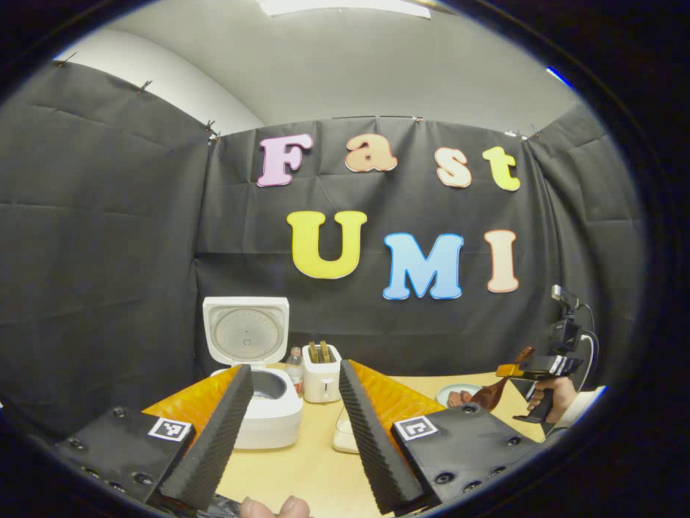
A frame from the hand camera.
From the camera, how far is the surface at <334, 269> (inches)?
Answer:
Around 41.8 inches
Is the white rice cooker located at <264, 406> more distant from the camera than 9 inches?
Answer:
Yes
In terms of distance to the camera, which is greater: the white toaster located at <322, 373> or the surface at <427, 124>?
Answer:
The surface at <427, 124>
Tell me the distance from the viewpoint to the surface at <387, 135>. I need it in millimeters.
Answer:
Around 1079 millimeters
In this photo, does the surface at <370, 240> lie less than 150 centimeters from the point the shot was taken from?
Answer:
Yes
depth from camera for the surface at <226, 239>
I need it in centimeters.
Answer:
Around 113.1 centimeters
